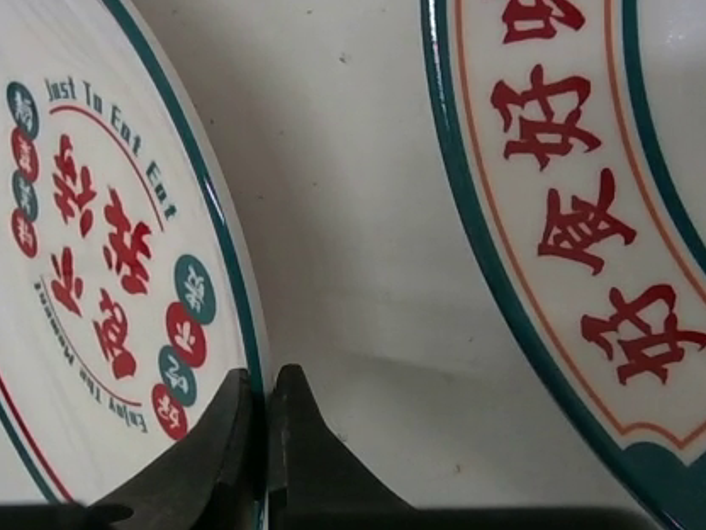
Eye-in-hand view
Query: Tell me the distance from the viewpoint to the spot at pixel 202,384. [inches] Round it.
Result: 7
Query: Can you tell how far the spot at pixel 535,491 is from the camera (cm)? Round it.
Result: 14
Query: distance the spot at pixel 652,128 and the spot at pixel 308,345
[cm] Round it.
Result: 9
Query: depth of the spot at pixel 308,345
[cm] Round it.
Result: 17
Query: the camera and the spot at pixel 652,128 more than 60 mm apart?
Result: Yes
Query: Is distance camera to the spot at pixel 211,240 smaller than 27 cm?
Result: Yes
